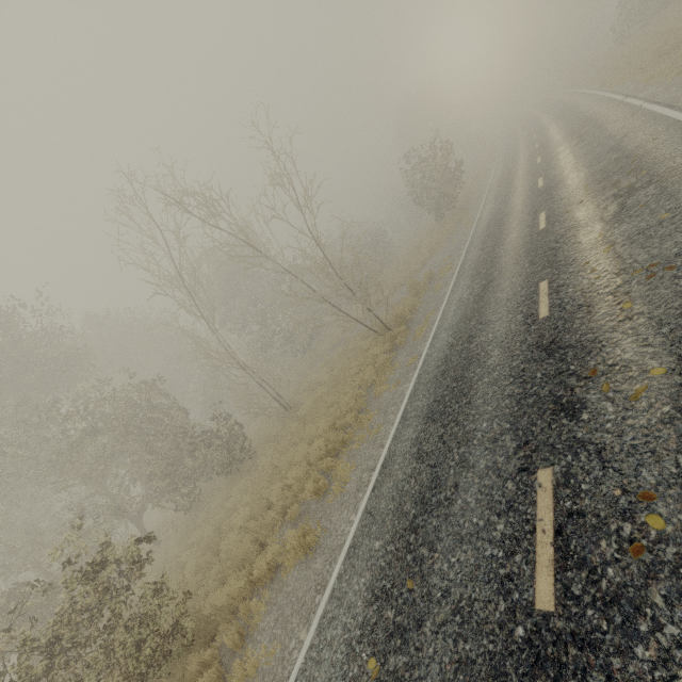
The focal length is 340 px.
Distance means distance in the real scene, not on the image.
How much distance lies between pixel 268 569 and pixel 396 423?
4.25 metres

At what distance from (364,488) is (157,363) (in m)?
30.6

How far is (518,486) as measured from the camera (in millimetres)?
4207

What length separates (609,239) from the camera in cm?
693

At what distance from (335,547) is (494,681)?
158 inches

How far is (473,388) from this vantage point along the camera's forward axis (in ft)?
21.5

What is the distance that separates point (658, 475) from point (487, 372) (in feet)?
11.4

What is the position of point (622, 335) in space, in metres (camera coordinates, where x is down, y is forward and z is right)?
(-0.08, 4.77, 3.95)

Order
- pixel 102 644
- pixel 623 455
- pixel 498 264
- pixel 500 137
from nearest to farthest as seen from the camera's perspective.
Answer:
pixel 623 455, pixel 102 644, pixel 498 264, pixel 500 137

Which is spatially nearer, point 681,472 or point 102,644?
point 681,472

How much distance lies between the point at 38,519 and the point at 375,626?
63.2ft

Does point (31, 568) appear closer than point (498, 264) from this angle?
No

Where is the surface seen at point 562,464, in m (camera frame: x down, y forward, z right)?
(1.44, 3.99, 2.59)

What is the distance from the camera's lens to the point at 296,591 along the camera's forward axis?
643 centimetres

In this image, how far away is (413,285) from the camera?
16359 mm

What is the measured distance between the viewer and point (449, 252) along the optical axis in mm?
18797

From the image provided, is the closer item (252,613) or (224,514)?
(252,613)

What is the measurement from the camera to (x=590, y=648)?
2654 millimetres

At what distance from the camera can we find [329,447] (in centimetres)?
977

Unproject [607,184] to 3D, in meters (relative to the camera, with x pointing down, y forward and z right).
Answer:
(-4.12, 8.99, 7.04)

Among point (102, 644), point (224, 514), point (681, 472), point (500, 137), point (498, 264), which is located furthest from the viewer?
point (500, 137)

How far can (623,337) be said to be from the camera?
4730mm

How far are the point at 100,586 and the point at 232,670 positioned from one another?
3125 millimetres
